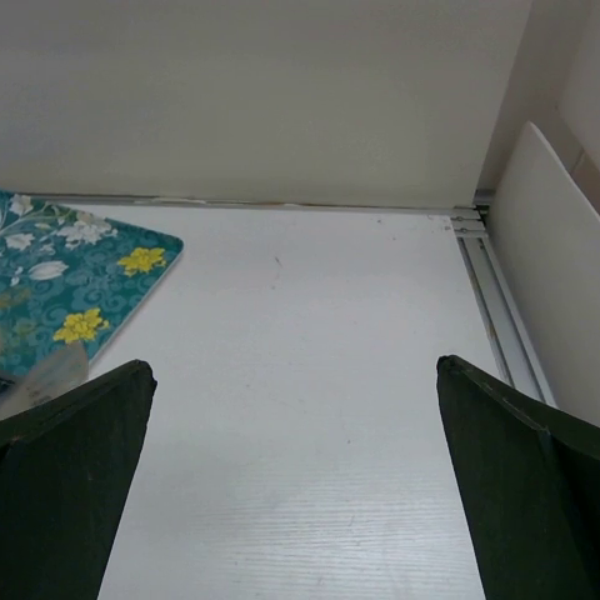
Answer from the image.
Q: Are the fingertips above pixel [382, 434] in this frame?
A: Yes.
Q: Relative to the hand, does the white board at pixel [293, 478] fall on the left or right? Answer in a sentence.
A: Relative to the gripper, the white board at pixel [293, 478] is on the left.
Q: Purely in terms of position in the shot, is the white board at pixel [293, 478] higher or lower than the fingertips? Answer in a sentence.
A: In the shot, the white board at pixel [293, 478] appears lower than the fingertips.
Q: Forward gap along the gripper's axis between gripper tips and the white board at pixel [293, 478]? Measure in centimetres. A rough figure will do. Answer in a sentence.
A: Measured along the approach axis, the fingertips are short of the white board at pixel [293, 478] by 9 centimetres.
